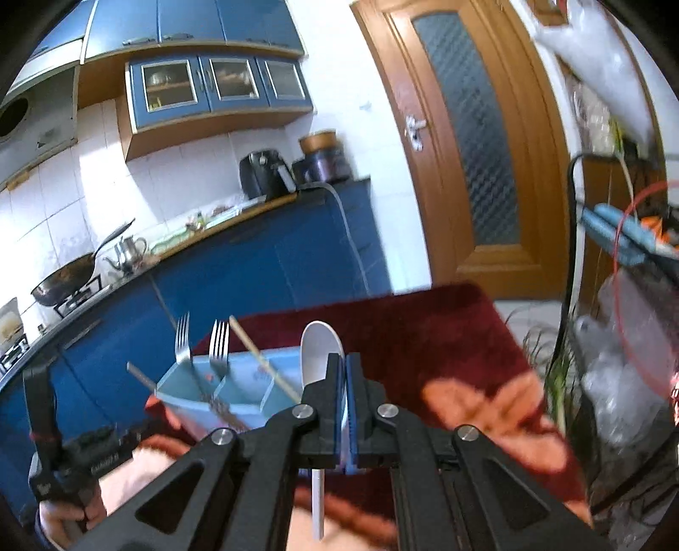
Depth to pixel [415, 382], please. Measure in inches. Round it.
Roughly 11 inches
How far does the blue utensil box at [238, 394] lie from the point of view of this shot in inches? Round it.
Roughly 9 inches
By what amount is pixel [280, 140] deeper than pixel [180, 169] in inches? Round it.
Roughly 19 inches
